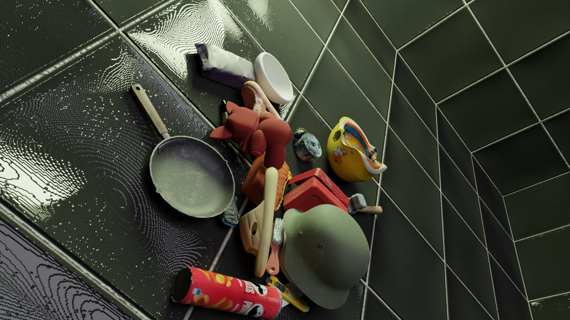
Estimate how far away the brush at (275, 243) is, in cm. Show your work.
Opposite edges: (281, 218), (272, 275)
Physical size across the line of sight: about 14.1 cm
Size in pixels = sqrt((281 - 272)^2 + (275 - 218)^2) = 58 px
Focal length: about 410 px
Depth = focal length * physical size / size in pixels = 410 * 14.1 / 58 = 99.7 cm
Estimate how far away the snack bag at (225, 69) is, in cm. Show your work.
Opposite edges: (197, 54), (255, 76)
Physical size across the line of sight: about 17.7 cm
Size in pixels = sqrt((255 - 197)^2 + (76 - 54)^2) = 62 px
Depth = focal length * physical size / size in pixels = 410 * 17.7 / 62 = 117.0 cm
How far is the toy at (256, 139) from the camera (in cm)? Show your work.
Opposite edges: (216, 127), (284, 163)
Physical size across the line of sight: about 20.0 cm
Size in pixels = sqrt((284 - 216)^2 + (163 - 127)^2) = 77 px
Depth = focal length * physical size / size in pixels = 410 * 20.0 / 77 = 106.5 cm
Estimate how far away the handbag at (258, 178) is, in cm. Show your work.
Opposite edges: (265, 152), (245, 195)
Physical size across the line of sight: about 12.9 cm
Size in pixels = sqrt((265 - 245)^2 + (195 - 152)^2) = 47 px
Depth = focal length * physical size / size in pixels = 410 * 12.9 / 47 = 112.5 cm
